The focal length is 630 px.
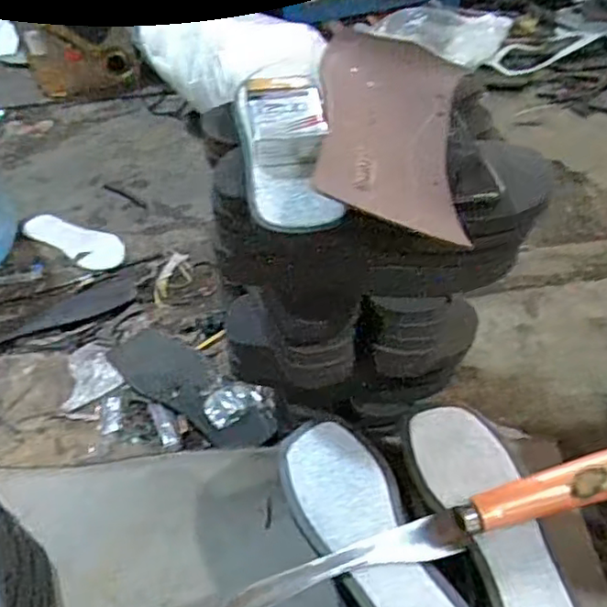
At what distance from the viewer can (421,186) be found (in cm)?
45.6

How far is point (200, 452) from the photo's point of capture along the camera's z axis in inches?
28.96

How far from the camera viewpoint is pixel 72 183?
1.228 m

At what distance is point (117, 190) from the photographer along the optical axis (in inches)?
47.45

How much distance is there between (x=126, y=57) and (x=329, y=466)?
1186mm

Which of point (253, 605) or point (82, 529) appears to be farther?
point (82, 529)

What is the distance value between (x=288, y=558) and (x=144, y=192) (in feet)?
2.519

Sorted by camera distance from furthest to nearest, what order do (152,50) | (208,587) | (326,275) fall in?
(152,50), (208,587), (326,275)

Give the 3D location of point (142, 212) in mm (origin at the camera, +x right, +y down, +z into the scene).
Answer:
(-291, -165, 1147)

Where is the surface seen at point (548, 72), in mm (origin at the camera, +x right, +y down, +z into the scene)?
(513, -483, 1329)

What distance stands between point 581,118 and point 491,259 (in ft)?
2.819

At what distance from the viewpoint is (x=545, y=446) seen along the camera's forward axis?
2.355 feet

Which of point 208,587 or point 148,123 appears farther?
point 148,123

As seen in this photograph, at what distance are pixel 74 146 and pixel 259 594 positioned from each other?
3.572 feet

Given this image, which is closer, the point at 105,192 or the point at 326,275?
the point at 326,275

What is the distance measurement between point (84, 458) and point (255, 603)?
37.1 cm

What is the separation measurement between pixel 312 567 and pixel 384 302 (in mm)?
223

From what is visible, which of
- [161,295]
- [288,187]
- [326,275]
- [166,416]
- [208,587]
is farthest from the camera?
[161,295]

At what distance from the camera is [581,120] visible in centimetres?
121.9

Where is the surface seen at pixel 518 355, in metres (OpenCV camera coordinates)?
(0.281, 0.068, 0.828)

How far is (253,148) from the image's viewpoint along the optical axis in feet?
1.534

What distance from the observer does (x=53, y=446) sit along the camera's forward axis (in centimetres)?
79.5

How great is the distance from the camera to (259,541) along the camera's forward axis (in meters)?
0.669
